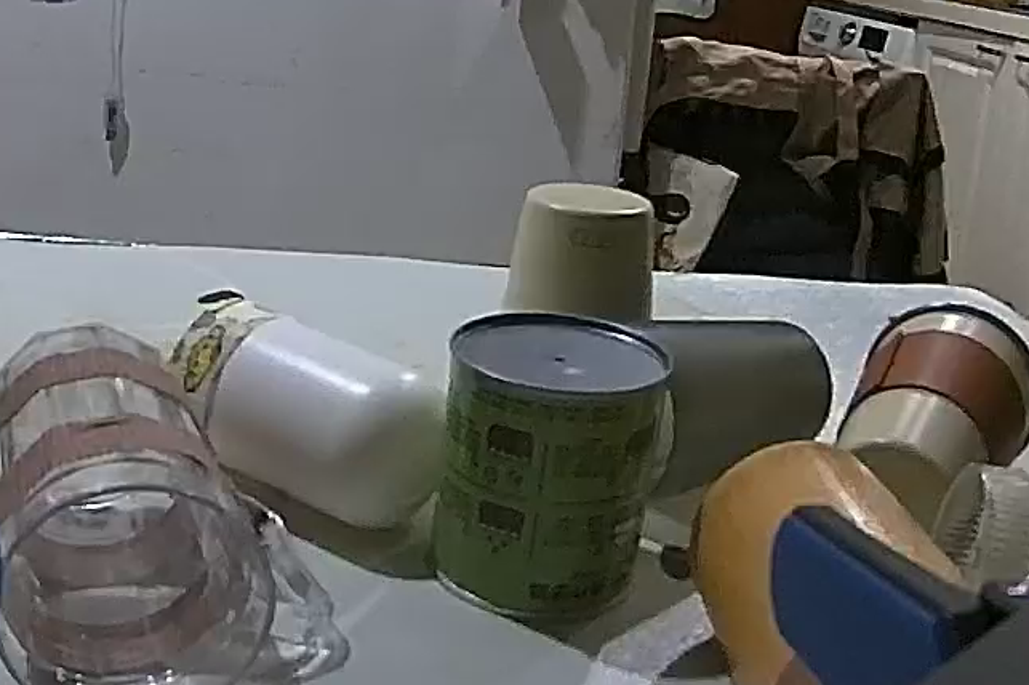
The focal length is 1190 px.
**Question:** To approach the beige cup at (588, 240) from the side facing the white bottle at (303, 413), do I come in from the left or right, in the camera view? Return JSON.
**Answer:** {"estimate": "left"}

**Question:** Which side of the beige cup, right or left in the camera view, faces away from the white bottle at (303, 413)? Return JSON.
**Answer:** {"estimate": "right"}

